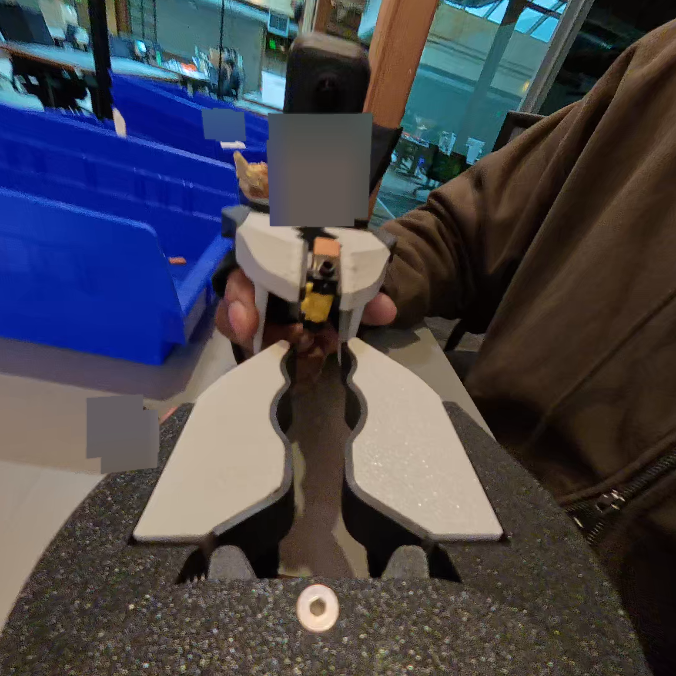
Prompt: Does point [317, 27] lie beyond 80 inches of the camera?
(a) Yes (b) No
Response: (a)

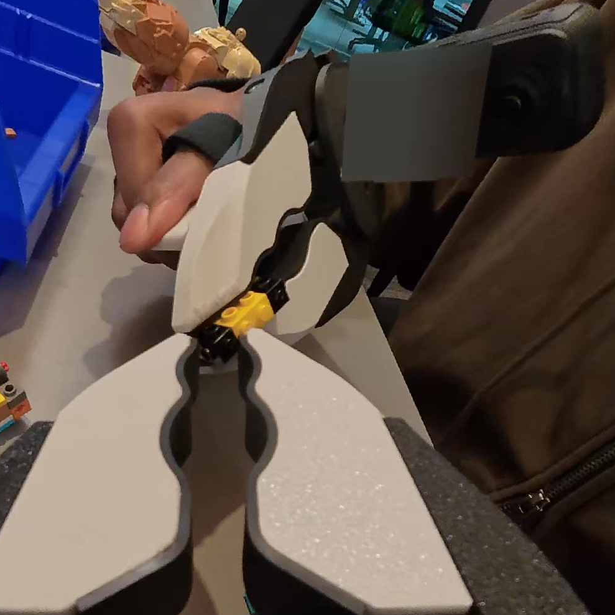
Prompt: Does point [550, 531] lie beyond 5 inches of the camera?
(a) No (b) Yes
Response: (b)

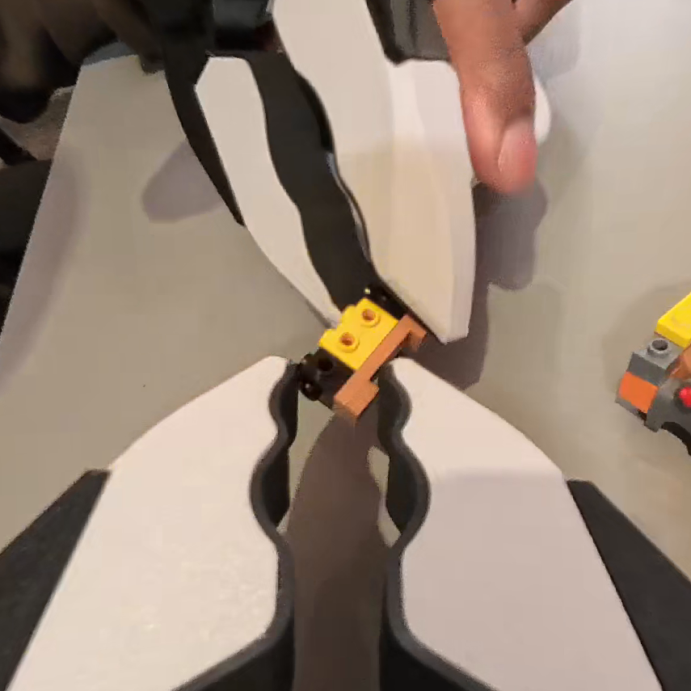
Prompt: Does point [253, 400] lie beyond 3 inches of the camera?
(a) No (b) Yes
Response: (b)

